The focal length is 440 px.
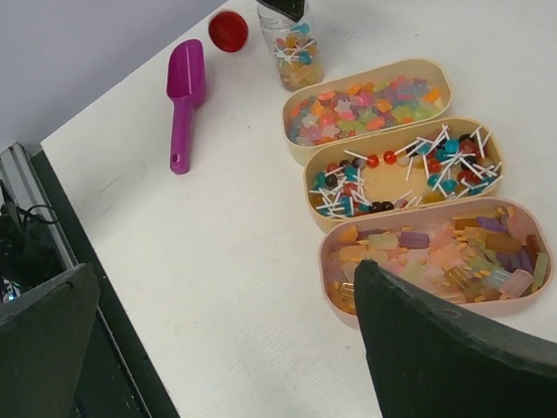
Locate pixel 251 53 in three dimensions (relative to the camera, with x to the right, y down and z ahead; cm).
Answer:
(-4.5, -24.6, 69.5)

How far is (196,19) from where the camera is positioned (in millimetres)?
843

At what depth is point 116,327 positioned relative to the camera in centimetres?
50.2

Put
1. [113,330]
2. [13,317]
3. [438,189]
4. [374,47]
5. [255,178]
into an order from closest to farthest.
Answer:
[13,317]
[438,189]
[113,330]
[255,178]
[374,47]

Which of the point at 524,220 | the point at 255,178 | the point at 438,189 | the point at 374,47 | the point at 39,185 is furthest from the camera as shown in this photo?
the point at 39,185

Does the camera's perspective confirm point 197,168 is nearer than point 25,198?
Yes

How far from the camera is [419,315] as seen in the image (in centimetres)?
10.3

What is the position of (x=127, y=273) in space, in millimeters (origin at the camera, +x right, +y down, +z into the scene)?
(-191, 81, 529)

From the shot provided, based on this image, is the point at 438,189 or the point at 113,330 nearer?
the point at 438,189

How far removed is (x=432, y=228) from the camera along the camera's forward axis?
443 mm

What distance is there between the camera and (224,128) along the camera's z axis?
62.2 centimetres

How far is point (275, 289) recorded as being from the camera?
0.47m

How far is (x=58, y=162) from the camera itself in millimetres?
683

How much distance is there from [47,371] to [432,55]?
0.60 metres

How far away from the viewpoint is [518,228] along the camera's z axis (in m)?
0.41

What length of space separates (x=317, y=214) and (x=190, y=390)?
0.22m

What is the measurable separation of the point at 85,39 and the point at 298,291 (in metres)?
0.59

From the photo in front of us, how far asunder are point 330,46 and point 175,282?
0.41 metres

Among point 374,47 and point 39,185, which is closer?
point 374,47

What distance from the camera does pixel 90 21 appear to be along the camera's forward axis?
2.356 ft

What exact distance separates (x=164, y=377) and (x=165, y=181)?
0.875ft

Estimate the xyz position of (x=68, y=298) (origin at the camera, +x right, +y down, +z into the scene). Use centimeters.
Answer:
(-5.8, 2.5, 11.4)

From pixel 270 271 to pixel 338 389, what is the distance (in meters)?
0.14
